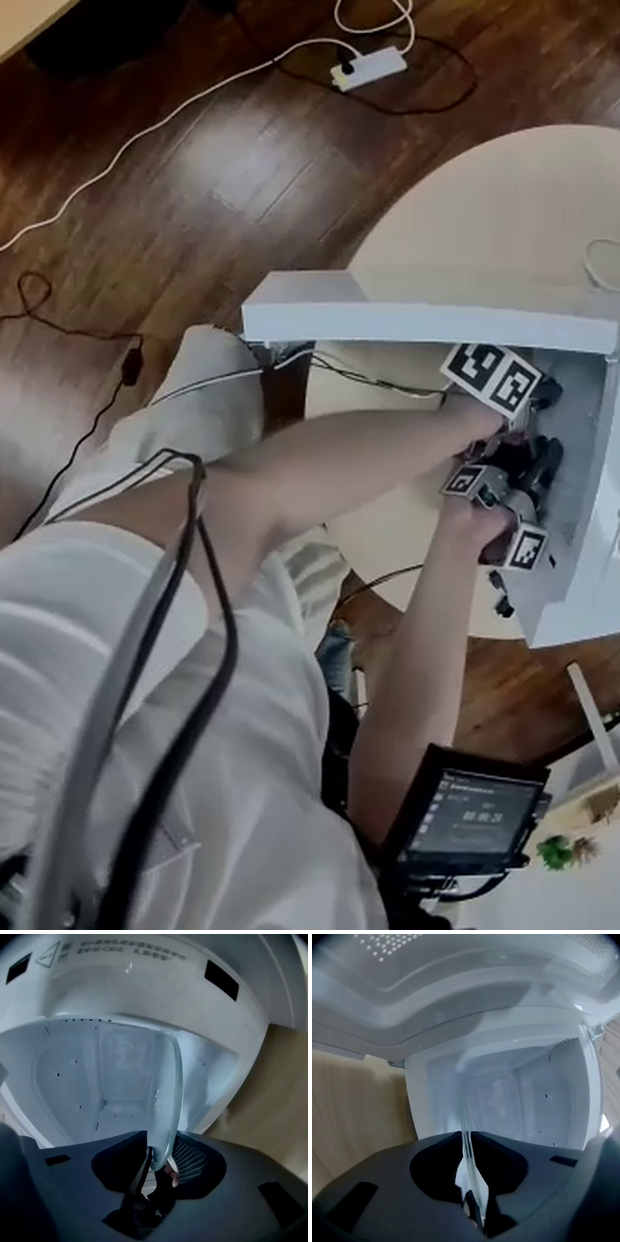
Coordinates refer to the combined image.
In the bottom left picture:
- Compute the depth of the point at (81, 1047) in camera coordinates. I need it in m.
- 0.179 m.
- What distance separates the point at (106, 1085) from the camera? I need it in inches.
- 12.8 in.
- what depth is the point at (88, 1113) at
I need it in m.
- 0.236 m.
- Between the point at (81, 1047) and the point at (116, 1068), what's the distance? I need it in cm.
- 13.6 cm.
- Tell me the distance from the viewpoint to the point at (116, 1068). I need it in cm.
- 30.4 cm.
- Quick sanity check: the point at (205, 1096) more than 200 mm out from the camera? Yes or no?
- No.
